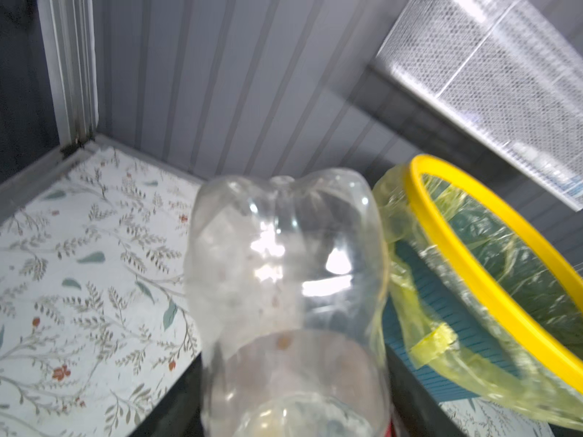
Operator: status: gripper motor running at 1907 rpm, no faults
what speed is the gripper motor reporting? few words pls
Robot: 1907 rpm
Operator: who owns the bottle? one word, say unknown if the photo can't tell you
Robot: Unknown
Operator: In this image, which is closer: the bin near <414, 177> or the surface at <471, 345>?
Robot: The surface at <471, 345>.
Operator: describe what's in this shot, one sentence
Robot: A clear plastic bottle is up close in front of the camera, with a yellow-rimmed, bag-lined bin on the right, a floral-patterned surface below and a grey ridged wall behind.
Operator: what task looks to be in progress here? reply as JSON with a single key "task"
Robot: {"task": "putting a clear plastic bottle into a lined bin"}
